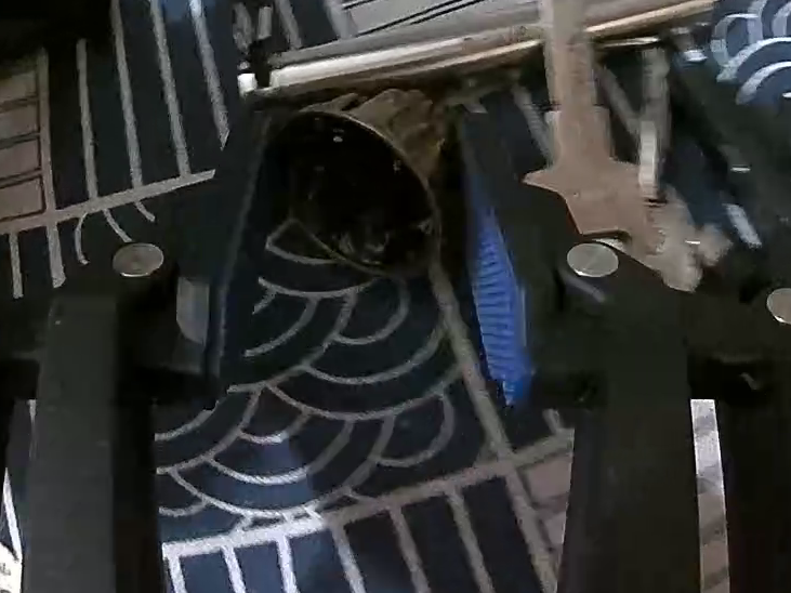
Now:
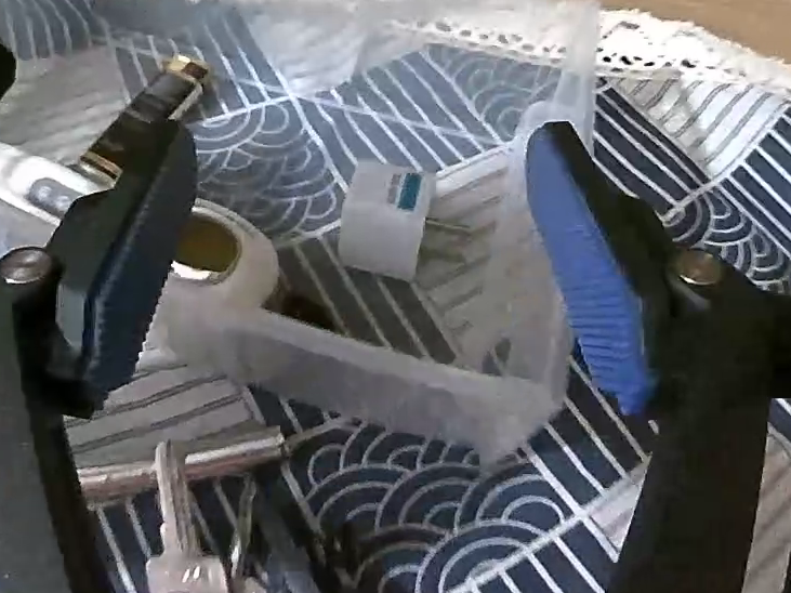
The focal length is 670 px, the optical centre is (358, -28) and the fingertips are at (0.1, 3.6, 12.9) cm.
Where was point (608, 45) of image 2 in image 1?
out of view
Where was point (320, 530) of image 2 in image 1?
[753, 119]
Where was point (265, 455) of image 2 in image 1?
[693, 3]
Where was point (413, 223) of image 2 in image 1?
out of view
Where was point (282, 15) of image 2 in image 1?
out of view
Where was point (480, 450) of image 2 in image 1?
out of view
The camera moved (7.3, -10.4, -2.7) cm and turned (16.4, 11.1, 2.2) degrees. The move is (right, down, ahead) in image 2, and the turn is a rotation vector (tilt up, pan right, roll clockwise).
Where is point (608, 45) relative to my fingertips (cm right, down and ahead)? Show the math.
Same point in image 1: out of view, so can't triangulate
Estimated depth ≈ 31.9 cm
Right of the camera ≈ 12.6 cm
Down from the camera ≈ 3.7 cm
Offset = (right, down, depth) - fingertips = (12.6, 3.7, 31.9) - (0.1, 3.6, 12.9) = (12.5, 0.1, 19.0) cm
Between the fingers? no
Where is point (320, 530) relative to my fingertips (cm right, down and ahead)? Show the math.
Same point in image 1: (753, 119)
Lens distortion: too large to triangulate
Estimated depth ≈ 15.2 cm
Right of the camera ≈ -1.1 cm
Down from the camera ≈ 17.2 cm
Offset = (right, down, depth) - fingertips = (-1.1, 17.2, 15.2) - (0.1, 3.6, 12.9) = (-1.2, 13.6, 2.3) cm
Between the fingers? no
